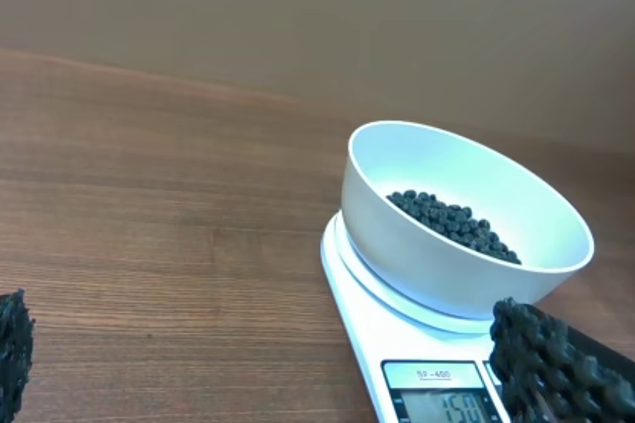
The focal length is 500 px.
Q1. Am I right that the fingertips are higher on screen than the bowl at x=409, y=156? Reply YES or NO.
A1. NO.

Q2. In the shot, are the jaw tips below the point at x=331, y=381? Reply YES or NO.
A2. NO.

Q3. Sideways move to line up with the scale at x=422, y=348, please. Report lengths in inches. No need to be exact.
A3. From here, 4in right.

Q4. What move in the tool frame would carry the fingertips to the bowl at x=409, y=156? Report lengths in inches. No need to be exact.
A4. Shift 4in right, 4in down and 11in forward.

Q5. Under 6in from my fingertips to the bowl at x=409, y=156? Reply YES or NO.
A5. NO

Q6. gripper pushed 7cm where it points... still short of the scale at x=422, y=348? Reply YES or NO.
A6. YES

